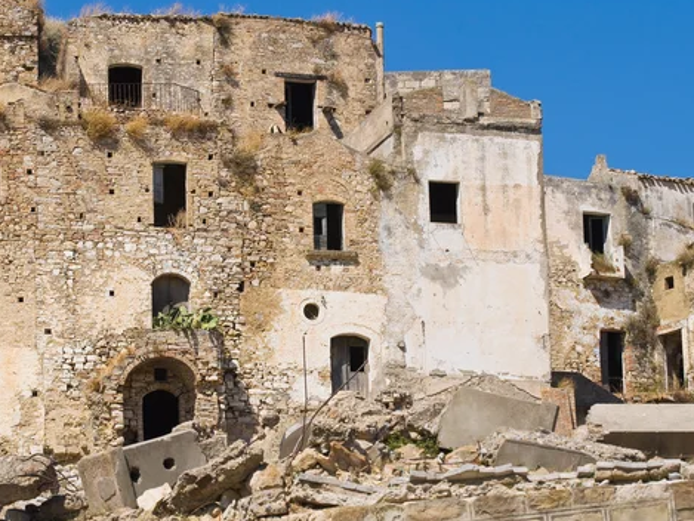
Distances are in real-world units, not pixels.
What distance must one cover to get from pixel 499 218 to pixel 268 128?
8.15m

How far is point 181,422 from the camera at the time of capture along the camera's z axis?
4153cm

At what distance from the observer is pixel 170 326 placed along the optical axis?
41.8 metres

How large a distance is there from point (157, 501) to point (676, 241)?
2218 cm

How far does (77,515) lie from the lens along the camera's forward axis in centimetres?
3628

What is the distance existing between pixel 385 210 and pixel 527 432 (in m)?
10.1

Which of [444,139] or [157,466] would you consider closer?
[157,466]

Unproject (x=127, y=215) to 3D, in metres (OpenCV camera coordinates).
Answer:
(-4.95, -1.02, 42.94)

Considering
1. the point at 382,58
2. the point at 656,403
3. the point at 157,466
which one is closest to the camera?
the point at 157,466

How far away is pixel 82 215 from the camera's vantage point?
42.7 m

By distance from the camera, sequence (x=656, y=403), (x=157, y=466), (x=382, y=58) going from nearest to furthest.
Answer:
(x=157, y=466) < (x=656, y=403) < (x=382, y=58)

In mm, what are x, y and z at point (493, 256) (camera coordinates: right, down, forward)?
(3436, -87, 44561)

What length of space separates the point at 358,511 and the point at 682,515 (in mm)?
5016

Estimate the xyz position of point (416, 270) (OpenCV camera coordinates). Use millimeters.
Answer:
(1613, 223, 44062)

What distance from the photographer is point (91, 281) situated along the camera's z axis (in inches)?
1663

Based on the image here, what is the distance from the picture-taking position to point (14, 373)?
4134 cm

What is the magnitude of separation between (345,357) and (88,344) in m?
5.89

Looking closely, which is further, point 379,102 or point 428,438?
point 379,102

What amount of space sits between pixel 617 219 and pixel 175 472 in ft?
61.2

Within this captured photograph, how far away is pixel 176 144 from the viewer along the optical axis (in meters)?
43.6

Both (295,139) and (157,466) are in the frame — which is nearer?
(157,466)

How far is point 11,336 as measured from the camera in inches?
1636

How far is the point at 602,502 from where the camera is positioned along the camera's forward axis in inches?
1164
